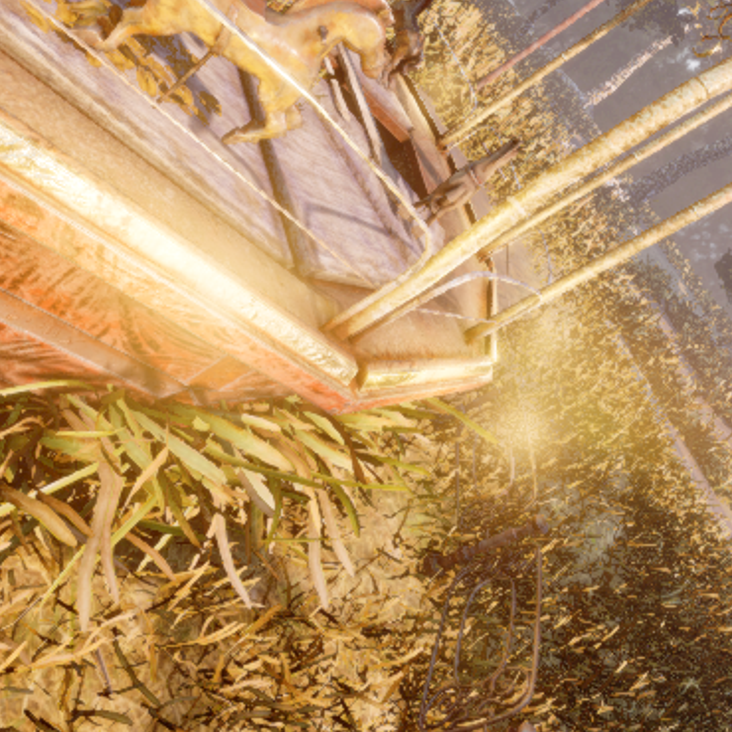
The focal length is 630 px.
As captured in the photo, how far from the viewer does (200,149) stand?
9.22ft

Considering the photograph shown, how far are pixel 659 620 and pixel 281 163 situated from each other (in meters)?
6.94

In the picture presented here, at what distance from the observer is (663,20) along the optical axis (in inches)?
1510

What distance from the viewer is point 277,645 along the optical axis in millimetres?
3861

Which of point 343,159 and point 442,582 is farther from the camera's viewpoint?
point 442,582

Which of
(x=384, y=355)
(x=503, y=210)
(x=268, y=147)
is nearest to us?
(x=503, y=210)

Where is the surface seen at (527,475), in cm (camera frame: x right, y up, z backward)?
(187, -124, -748)

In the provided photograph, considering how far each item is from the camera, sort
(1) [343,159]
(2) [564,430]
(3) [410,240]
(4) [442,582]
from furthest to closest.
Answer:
(2) [564,430]
(4) [442,582]
(3) [410,240]
(1) [343,159]

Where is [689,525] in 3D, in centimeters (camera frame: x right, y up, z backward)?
(478, -231, -958)

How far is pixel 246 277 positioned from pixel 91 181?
74cm

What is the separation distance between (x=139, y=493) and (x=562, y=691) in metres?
4.66

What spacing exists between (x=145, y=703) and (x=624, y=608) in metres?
5.48

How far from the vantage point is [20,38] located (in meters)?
2.07

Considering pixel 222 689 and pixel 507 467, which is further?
pixel 507 467

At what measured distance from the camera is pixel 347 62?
5.88 m

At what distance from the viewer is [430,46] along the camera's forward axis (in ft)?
41.2

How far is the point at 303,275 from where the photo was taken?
3167 millimetres

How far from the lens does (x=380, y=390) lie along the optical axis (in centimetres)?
298

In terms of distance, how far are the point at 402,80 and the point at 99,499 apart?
21.7 ft

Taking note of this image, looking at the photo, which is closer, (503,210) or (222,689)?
(503,210)

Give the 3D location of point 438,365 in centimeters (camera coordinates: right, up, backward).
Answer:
(40, 2, -356)

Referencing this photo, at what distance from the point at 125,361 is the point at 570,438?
6.34 m

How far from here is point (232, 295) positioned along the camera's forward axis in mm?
2229
